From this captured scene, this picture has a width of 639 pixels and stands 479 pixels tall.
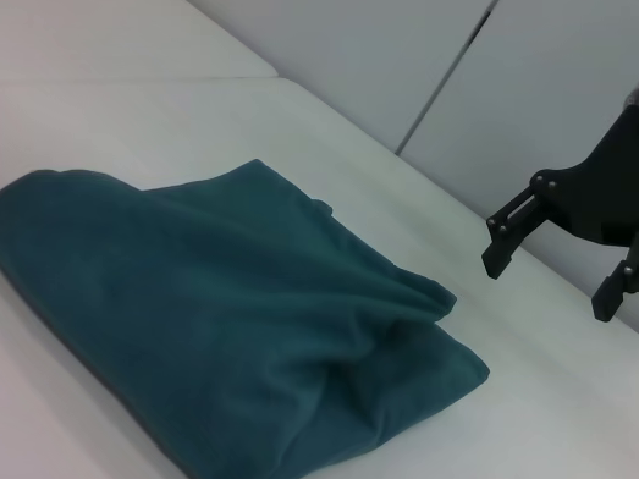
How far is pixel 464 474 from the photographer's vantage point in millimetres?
451

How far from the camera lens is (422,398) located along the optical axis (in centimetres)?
45.8

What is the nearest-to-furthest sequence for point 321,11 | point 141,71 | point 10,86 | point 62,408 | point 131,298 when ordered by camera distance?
point 62,408 → point 131,298 → point 10,86 → point 141,71 → point 321,11

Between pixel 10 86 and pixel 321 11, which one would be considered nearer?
pixel 10 86

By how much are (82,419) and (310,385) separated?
133mm

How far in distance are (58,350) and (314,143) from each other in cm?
47.9

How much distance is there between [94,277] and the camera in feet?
1.391

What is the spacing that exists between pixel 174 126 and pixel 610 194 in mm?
368

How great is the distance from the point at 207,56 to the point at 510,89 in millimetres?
346

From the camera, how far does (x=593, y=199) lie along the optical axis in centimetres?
46.8

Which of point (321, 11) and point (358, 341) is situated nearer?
point (358, 341)

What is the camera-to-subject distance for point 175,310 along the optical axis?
17.10 inches

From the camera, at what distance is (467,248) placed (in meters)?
0.780

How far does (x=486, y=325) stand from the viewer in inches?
25.31

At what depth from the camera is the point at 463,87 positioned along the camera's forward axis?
2.824ft

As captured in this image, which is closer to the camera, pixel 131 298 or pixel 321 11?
pixel 131 298

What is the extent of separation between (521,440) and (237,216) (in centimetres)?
25.8

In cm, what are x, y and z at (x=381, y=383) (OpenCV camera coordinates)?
(3.8, 8.7, 44.9)

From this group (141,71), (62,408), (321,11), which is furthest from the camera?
(321,11)

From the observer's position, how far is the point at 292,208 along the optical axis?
598 millimetres

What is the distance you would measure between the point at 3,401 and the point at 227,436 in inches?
3.96

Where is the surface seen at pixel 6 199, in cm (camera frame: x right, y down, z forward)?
(-17.9, -2.3, 43.5)

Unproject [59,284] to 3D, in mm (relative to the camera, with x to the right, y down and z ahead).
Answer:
(-139, 24, 404)
